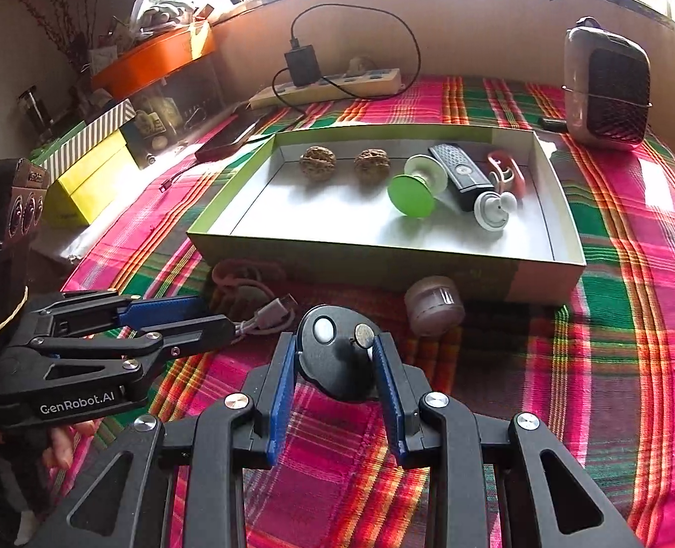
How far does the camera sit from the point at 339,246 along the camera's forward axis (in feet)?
0.514

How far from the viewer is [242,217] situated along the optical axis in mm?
250

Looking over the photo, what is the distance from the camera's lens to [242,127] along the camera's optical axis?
0.391 metres

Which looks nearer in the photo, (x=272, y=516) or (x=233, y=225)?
(x=272, y=516)

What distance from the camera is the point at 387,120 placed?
32.7cm

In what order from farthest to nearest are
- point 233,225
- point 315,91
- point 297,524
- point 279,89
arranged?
1. point 279,89
2. point 315,91
3. point 233,225
4. point 297,524

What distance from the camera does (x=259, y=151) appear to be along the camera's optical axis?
0.843 feet

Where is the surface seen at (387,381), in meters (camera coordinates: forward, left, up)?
(0.090, -0.015, -0.033)

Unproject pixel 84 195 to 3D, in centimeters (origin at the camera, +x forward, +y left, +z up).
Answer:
(34.7, 39.4, 11.9)

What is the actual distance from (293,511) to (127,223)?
1.212 feet

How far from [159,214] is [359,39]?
17.48 inches

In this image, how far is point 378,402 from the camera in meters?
0.134

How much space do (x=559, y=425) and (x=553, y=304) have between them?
0.213 feet

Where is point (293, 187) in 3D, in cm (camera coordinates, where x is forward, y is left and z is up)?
(26.4, 3.9, 7.7)

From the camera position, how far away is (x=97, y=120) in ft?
1.078

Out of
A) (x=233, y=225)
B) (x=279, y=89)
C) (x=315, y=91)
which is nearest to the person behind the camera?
(x=233, y=225)

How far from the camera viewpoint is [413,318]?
139 millimetres

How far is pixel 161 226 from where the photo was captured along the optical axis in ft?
0.944

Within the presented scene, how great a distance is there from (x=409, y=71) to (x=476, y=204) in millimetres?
417

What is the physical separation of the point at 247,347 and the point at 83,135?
17.53 inches

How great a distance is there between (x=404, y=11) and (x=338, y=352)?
0.542m

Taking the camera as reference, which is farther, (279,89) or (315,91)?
(279,89)

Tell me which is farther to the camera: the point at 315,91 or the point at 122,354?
the point at 315,91
